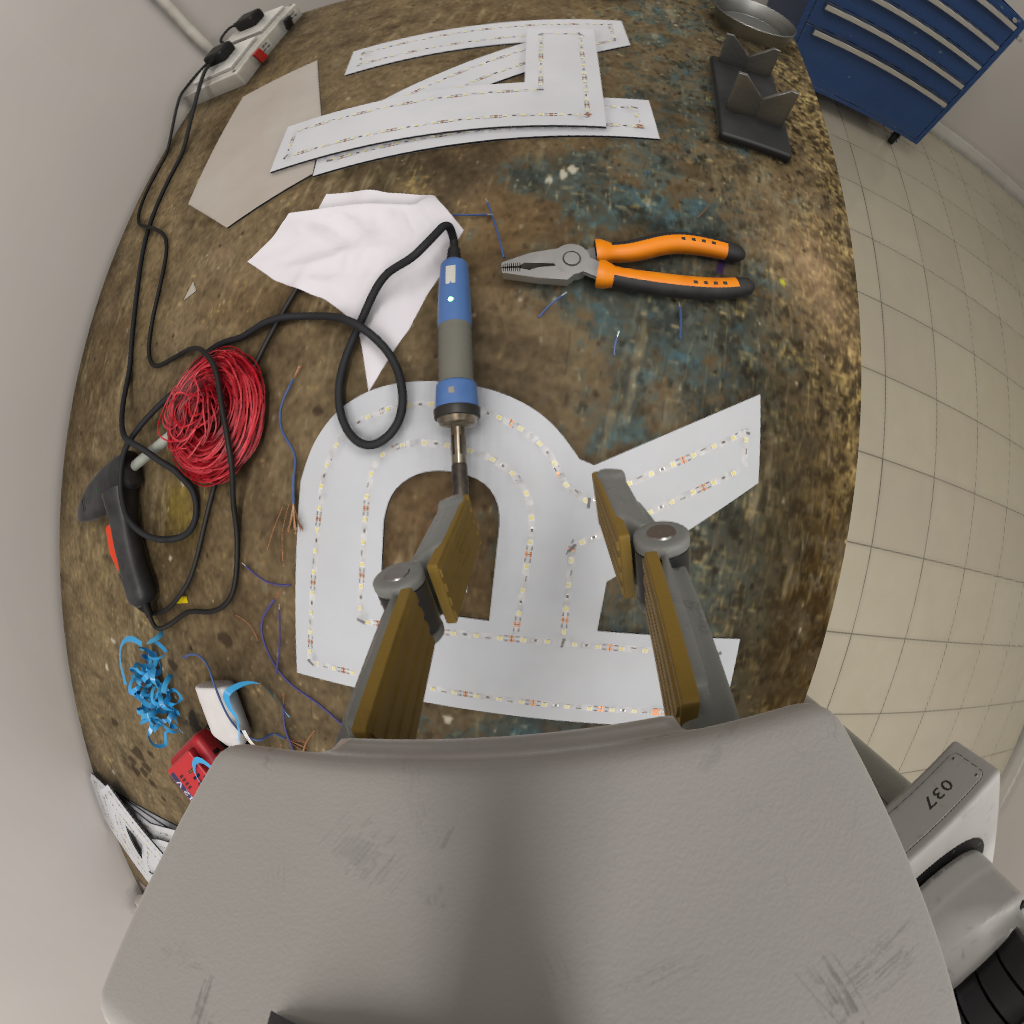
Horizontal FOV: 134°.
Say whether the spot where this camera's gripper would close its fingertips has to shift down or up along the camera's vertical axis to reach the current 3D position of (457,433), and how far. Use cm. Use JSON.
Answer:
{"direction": "up", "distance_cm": 5.7}

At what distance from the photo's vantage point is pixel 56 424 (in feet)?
1.128

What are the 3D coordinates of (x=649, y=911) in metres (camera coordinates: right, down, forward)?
(0.013, 0.037, 0.027)

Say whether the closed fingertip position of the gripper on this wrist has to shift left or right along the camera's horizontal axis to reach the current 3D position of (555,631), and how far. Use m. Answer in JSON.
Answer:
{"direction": "right", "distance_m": 0.022}

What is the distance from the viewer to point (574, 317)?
0.967ft

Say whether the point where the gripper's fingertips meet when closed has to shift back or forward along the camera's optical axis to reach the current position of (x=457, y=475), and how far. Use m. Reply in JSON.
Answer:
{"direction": "forward", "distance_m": 0.107}

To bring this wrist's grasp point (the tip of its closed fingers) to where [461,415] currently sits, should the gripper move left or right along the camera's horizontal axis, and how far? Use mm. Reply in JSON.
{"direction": "left", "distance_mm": 41}

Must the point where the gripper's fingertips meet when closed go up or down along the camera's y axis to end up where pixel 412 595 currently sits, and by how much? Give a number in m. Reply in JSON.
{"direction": "down", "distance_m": 0.018}

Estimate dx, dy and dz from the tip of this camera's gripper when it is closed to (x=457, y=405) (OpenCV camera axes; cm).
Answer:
(-4.3, -7.3, 9.8)

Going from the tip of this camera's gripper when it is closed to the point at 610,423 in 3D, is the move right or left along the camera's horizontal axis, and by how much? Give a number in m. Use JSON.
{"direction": "right", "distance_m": 0.059}

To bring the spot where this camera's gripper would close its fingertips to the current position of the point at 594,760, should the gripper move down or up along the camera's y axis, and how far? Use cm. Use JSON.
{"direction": "down", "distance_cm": 2.3}

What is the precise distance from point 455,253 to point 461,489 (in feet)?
0.589

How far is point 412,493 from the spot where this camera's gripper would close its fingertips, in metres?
0.162

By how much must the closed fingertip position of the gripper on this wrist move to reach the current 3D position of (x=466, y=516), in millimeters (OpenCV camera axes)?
(-27, -4, 5)

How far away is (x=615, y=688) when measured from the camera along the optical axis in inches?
11.67

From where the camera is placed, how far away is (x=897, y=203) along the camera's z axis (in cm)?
89.7

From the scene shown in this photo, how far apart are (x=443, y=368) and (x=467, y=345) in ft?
0.076

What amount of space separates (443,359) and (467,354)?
1.6 cm

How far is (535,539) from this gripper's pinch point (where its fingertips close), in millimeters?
128

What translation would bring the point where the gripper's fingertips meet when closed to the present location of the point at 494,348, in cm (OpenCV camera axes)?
(-2.1, -12.4, 12.9)
